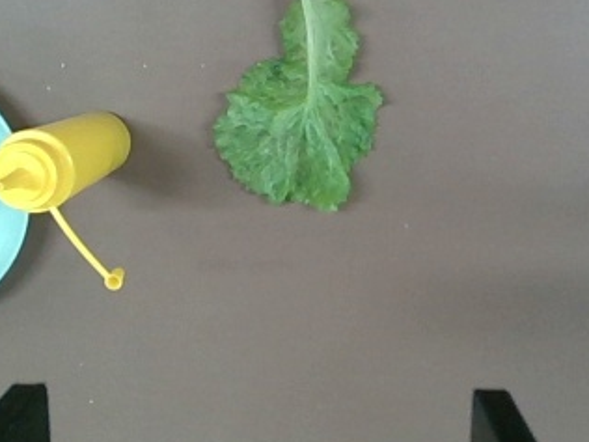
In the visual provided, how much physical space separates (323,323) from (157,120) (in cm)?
20.2

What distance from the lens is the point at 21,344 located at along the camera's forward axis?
23.05 inches

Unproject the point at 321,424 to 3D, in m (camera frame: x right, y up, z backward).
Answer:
(0.022, -0.161, -0.596)

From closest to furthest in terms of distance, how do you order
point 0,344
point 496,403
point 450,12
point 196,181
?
point 496,403 → point 450,12 → point 196,181 → point 0,344

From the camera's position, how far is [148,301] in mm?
574

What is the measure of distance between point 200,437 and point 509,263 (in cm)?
28.2

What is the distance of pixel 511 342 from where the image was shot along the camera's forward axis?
22.58 inches

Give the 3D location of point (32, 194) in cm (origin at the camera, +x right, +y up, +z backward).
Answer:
(-14.2, 1.5, -39.7)

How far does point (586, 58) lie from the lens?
51.7cm

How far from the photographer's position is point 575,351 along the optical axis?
22.59 inches

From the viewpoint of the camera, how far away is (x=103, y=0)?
516mm

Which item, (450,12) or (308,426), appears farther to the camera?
(308,426)

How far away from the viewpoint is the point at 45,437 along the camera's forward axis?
0.521 ft

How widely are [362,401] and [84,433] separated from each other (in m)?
0.224

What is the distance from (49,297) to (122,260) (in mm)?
65

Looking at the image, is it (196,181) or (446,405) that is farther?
(446,405)

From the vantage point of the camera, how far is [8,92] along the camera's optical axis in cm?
53.5
